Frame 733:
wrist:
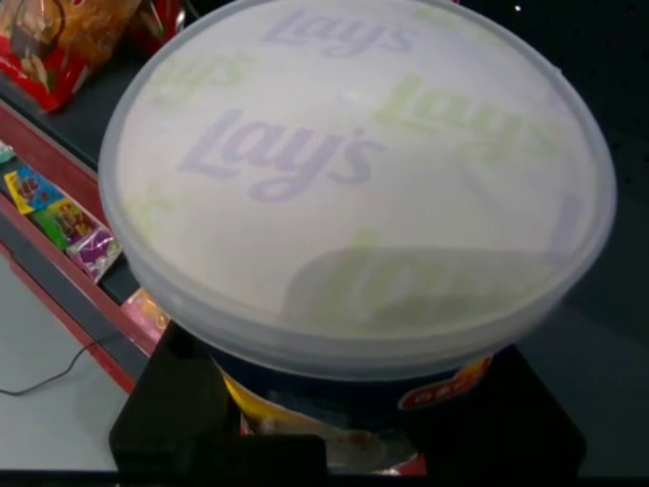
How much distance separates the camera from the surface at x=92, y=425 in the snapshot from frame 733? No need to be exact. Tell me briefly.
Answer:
About 43 inches.
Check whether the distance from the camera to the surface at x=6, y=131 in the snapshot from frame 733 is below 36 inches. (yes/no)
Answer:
yes
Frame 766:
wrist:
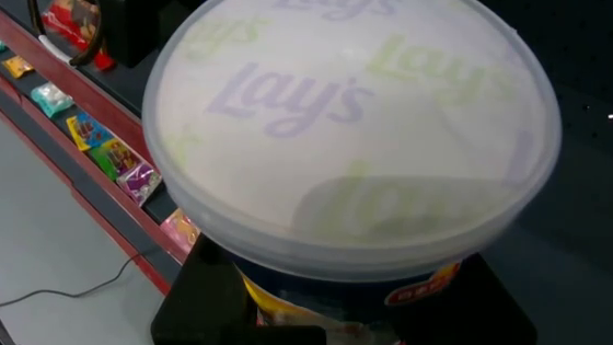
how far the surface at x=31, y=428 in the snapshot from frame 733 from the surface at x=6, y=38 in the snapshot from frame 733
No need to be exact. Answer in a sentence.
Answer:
I get 40 inches.
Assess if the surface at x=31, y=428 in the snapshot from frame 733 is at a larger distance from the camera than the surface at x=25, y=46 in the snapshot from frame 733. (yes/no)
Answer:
yes
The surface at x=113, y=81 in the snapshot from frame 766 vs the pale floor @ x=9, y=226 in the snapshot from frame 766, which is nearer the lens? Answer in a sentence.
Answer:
That would be the surface at x=113, y=81 in the snapshot from frame 766.
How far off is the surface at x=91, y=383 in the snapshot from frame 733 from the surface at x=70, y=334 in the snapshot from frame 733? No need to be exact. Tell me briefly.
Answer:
approx 6 inches
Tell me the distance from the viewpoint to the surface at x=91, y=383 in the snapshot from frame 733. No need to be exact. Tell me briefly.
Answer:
Roughly 45 inches.
